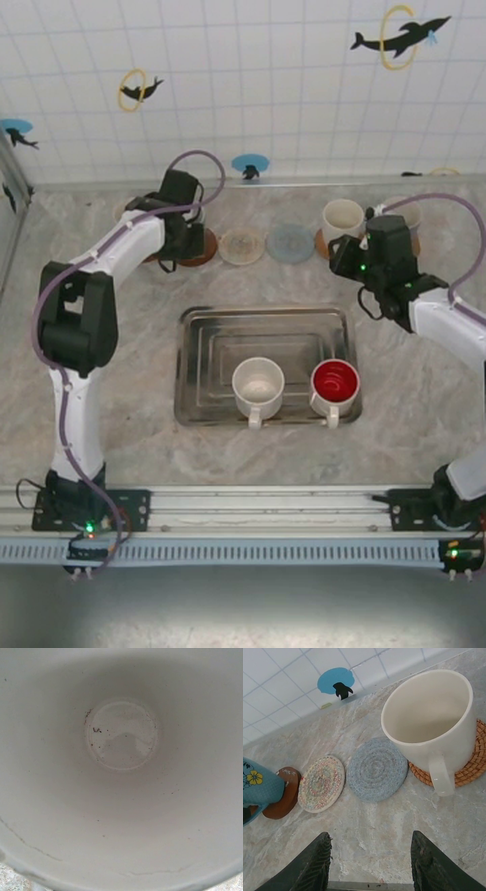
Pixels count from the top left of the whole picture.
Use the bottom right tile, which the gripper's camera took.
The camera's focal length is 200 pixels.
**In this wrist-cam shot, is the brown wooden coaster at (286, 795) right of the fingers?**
No.

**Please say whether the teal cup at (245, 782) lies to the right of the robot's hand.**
No.

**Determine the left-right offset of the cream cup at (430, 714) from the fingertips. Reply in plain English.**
Compared with the fingertips, the cream cup at (430, 714) sits off to the side by 6.9 cm right.

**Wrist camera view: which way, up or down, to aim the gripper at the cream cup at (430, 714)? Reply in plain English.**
To line up on the cream cup at (430, 714), the camera view shows the gripper should go up.

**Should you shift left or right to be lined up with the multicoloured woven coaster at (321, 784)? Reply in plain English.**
Horizontally, the multicoloured woven coaster at (321, 784) is offset from the gripper to the left.

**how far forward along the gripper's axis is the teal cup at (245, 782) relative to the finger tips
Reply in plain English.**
The forward offset of the teal cup at (245, 782) from the gripper's fingertips along the gripper's pointing direction is 19.6 cm.

